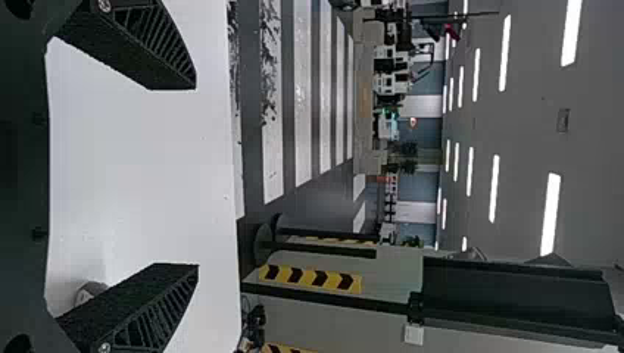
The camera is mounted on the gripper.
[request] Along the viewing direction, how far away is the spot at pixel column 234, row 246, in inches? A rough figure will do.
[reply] 25 in.
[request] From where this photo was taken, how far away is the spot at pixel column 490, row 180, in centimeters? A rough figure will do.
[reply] 615 cm.
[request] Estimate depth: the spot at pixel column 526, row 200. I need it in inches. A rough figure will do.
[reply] 170 in.
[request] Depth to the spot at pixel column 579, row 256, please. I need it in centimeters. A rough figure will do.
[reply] 296 cm.
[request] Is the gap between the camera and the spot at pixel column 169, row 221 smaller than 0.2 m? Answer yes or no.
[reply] No.
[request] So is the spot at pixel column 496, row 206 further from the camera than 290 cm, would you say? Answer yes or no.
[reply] Yes.
